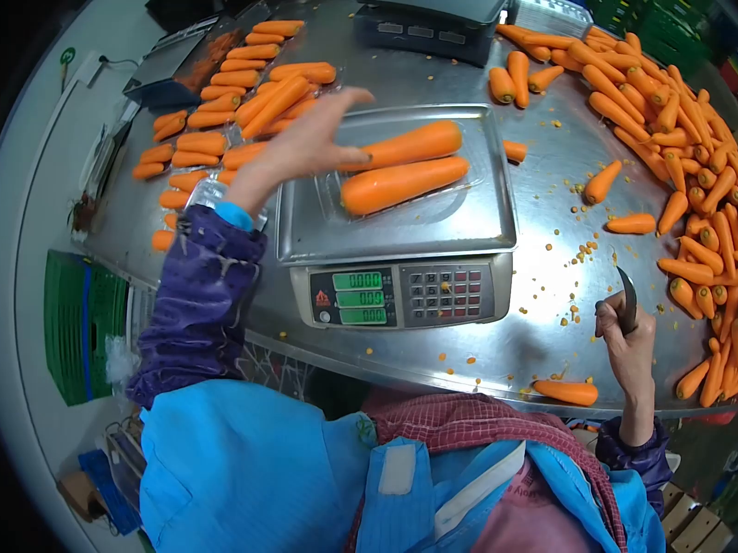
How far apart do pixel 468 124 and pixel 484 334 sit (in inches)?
13.39

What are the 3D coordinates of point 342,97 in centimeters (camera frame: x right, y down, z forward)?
(-3.1, -18.0, 24.6)

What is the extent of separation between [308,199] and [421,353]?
30.5cm

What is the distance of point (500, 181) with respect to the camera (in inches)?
13.59

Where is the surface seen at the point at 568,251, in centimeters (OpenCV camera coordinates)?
(35.8, -4.8, 42.1)

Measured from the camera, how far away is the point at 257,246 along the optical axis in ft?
0.79

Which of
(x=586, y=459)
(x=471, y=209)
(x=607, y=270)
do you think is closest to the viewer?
(x=586, y=459)

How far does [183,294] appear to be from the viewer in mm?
200

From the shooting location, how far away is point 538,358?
1.375 feet

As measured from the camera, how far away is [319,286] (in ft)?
1.42

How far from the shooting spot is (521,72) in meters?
0.43

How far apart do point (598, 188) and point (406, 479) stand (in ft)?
1.83

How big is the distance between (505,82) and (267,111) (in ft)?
1.60

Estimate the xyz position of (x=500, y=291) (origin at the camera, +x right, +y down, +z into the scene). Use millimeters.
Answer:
(194, 21, 389)

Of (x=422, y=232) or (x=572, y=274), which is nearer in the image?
(x=422, y=232)

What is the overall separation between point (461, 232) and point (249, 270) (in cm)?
26.2

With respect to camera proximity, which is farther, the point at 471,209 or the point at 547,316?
the point at 547,316

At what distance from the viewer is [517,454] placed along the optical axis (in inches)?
6.02

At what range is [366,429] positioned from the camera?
204mm

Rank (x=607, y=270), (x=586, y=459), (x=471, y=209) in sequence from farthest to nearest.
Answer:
1. (x=607, y=270)
2. (x=471, y=209)
3. (x=586, y=459)

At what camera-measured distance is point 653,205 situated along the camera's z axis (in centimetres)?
38.7

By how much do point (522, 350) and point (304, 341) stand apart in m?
0.39
